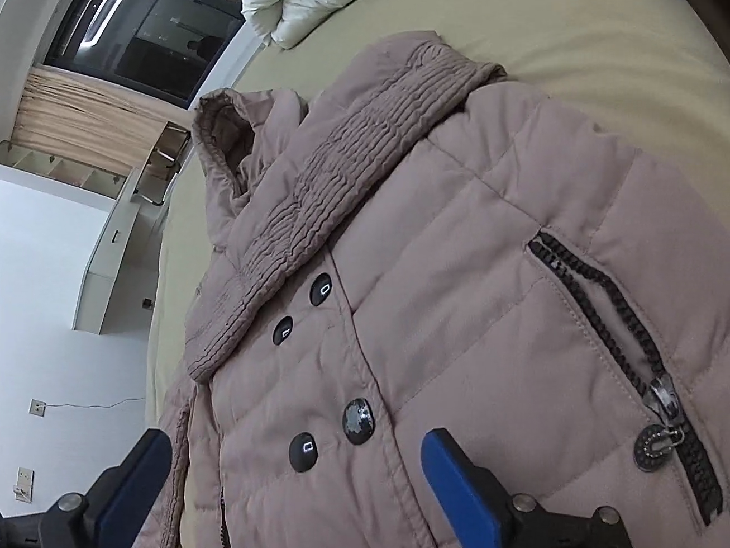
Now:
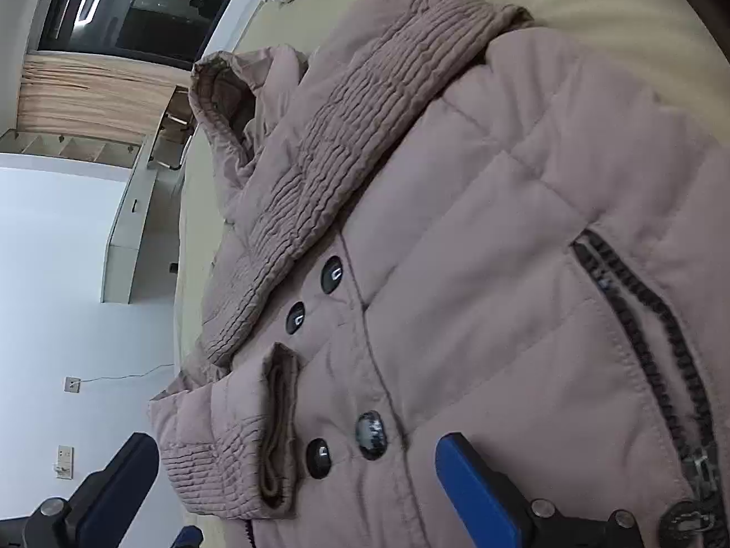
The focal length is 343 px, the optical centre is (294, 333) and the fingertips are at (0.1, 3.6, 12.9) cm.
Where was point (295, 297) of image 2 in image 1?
[283, 313]
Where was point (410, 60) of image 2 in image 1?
[403, 106]
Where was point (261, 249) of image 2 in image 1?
[254, 268]
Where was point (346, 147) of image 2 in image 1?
[342, 177]
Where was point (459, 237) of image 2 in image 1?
[437, 246]
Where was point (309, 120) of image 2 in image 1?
[308, 155]
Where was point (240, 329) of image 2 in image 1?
[226, 343]
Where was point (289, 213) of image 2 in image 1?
[284, 235]
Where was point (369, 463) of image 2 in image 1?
[357, 447]
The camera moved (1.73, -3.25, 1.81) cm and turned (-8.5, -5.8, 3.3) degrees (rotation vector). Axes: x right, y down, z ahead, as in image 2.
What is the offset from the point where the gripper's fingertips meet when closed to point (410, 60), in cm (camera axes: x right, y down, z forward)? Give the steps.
In image 1: (403, 106)
Lens distortion: too large to triangulate
Depth ~ 13.2 cm
Right of the camera ~ 6.2 cm
Down from the camera ~ -14.6 cm
From the fingertips = (right, down, depth) - fingertips = (6.2, -14.6, 13.2) - (0.1, 3.6, 12.9) = (6.1, -18.2, 0.3) cm
Between the fingers? no
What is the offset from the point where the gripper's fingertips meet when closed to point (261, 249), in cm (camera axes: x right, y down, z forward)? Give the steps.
In image 1: (254, 268)
Lens distortion: small
Without the rotation = (254, 268) rotated by (8.5, 5.8, -3.3) degrees = (283, 216)
Parallax in y = 216 - 249 = -33 px
Pixels from centre = 216 - 333 = -117 px
Depth = (focal length * move down - pixels from centre * move ahead) / parallax = (343 * (-3.25) - (-117) * 1.81) / (-33) = (-1114.75 - (-211.77)) / (-33) = -902.98 / (-33) = 27.4 cm
Right of the camera ~ -2.7 cm
Down from the camera ~ -6.8 cm
From the fingertips = (right, down, depth) - fingertips = (-2.7, -6.8, 27.4) - (0.1, 3.6, 12.9) = (-2.8, -10.4, 14.5) cm
Between the fingers? no
